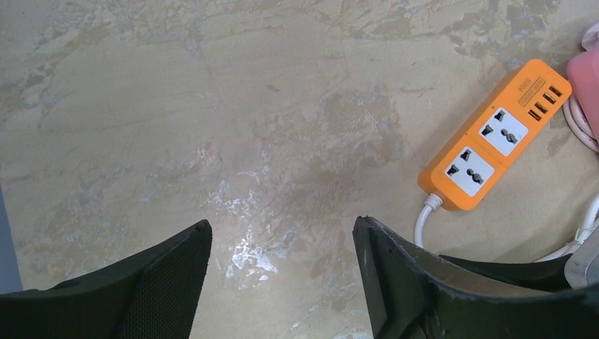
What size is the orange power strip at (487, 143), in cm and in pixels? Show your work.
Real span ≈ 16.0 cm
Opposite edges: (440, 198), (551, 69)
Span in the image = sqrt((551 - 440)^2 + (198 - 69)^2) = 170 px
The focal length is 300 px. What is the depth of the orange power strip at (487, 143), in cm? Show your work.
Distance from the camera = focal length * real span / span in the image = 300 * 16.0 / 170 = 28.2 cm
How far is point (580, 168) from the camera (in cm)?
30.2
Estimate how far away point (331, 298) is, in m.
0.286
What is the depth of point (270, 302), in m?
0.285
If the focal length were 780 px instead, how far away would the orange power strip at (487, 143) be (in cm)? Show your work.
Distance from the camera = focal length * real span / span in the image = 780 * 16.0 / 170 = 73.4 cm
